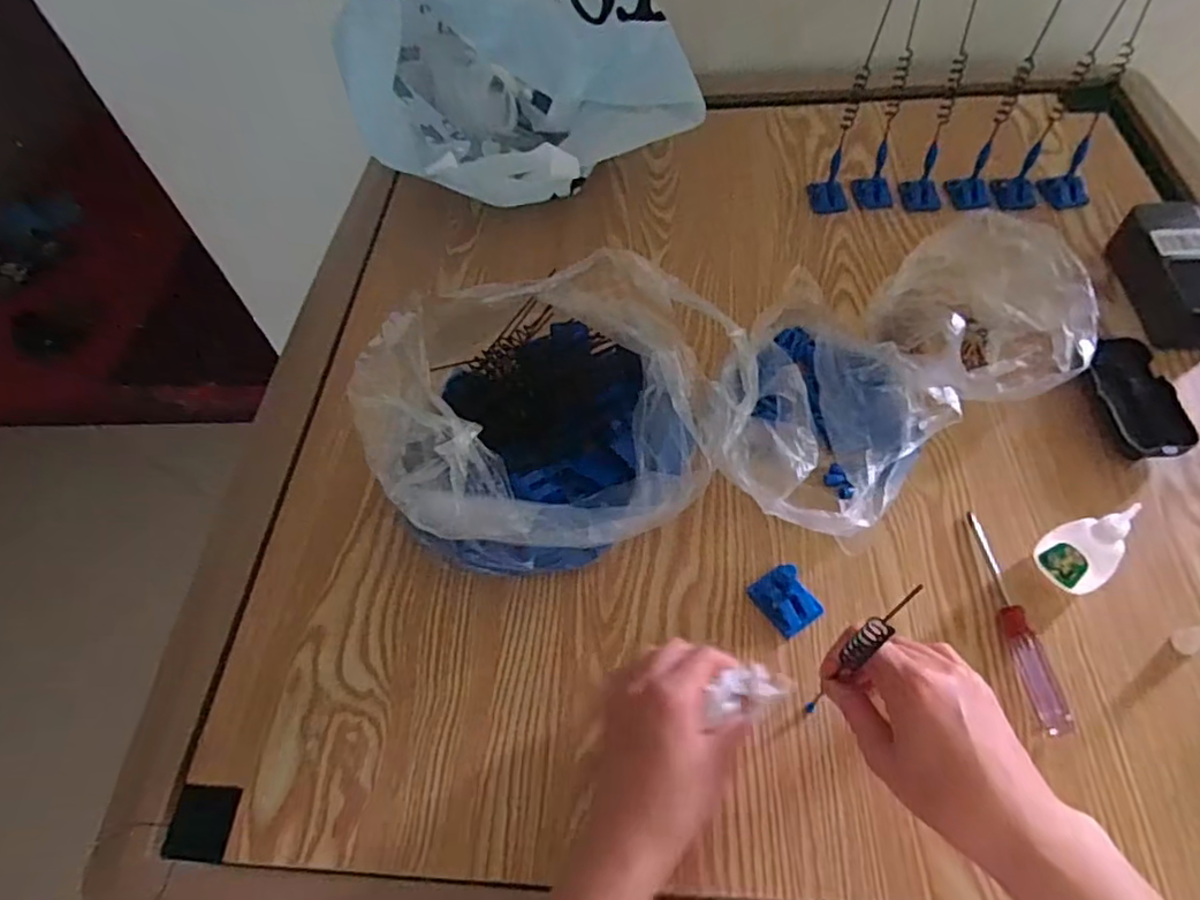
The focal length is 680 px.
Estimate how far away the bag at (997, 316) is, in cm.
57.0
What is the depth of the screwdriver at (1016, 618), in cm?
45.4
